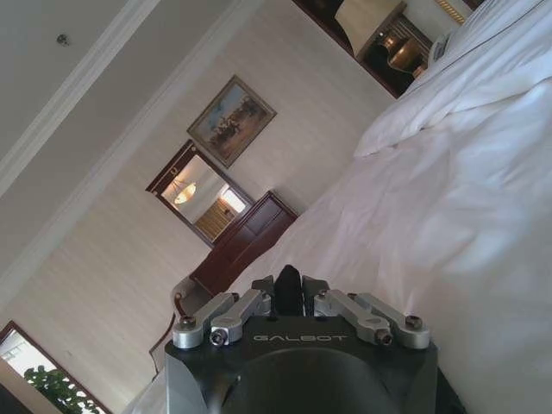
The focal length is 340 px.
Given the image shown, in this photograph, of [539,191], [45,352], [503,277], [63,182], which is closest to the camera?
[503,277]

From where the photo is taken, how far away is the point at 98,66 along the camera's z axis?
8.762 ft

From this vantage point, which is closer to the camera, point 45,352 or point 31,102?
point 31,102

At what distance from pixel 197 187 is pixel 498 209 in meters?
3.585

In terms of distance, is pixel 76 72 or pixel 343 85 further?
pixel 343 85

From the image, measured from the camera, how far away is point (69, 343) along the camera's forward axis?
3.991 metres

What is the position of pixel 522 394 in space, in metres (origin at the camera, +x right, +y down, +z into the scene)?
(0.106, 0.079, 0.143)

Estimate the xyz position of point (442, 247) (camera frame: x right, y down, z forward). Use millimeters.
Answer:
(141, 32, 279)

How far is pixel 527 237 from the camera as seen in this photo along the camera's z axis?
0.746ft

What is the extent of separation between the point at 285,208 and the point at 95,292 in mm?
2509

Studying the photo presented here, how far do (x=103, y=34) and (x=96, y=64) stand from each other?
0.749 ft

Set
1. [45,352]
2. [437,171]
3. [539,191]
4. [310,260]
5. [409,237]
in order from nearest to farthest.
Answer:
1. [539,191]
2. [409,237]
3. [437,171]
4. [310,260]
5. [45,352]

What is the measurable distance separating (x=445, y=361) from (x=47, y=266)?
184.14 inches

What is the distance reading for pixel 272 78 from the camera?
140.89 inches

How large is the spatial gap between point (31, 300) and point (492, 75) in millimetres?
4900

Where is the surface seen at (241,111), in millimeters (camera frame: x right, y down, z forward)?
(-329, -1046, 3623)

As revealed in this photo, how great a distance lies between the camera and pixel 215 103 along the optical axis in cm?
363.4

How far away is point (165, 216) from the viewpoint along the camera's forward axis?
378.6 cm

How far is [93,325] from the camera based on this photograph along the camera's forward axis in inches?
155.59

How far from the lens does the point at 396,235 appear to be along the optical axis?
364 mm

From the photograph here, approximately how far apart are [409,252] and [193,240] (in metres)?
3.628

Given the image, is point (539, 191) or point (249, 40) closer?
point (539, 191)

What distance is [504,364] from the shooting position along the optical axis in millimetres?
158
